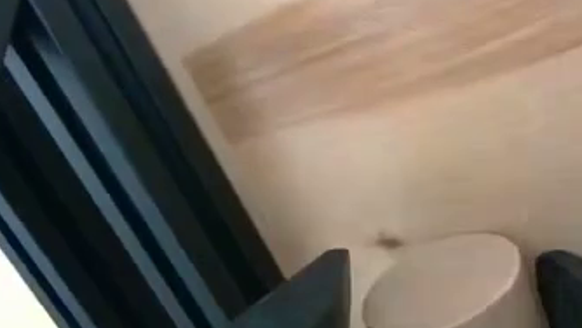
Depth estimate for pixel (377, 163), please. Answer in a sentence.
Pixel (377, 163) has a depth from the camera of 0.114 m.
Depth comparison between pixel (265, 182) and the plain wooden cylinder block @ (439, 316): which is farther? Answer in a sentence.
Between pixel (265, 182) and the plain wooden cylinder block @ (439, 316), the more distant from the lens is pixel (265, 182).
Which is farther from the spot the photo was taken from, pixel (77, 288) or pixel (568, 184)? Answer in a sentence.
Between pixel (77, 288) and pixel (568, 184), the greater distance from the camera belongs to pixel (77, 288).
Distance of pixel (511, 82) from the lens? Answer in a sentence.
Pixel (511, 82) is at a depth of 0.091 m.
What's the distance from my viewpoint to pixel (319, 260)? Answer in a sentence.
Judging by eye, pixel (319, 260) is 0.098 m from the camera.
